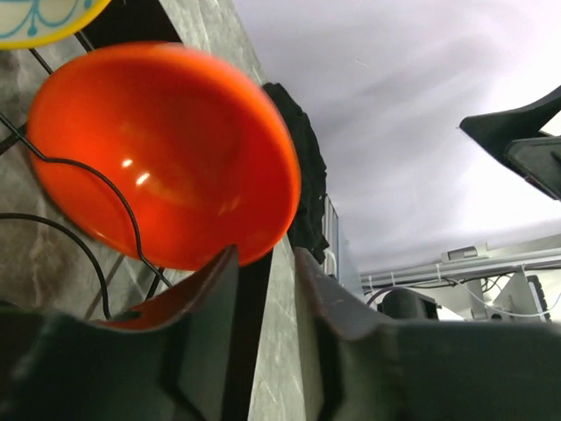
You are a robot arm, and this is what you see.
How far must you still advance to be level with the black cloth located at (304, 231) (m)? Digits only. 0.202
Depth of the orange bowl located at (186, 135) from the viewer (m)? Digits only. 0.158
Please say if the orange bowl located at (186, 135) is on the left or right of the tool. left
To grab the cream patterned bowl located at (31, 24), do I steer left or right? left
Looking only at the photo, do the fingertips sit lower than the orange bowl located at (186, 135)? yes
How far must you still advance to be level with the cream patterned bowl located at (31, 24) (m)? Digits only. 0.036
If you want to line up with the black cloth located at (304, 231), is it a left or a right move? right
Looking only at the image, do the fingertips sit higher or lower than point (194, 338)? higher
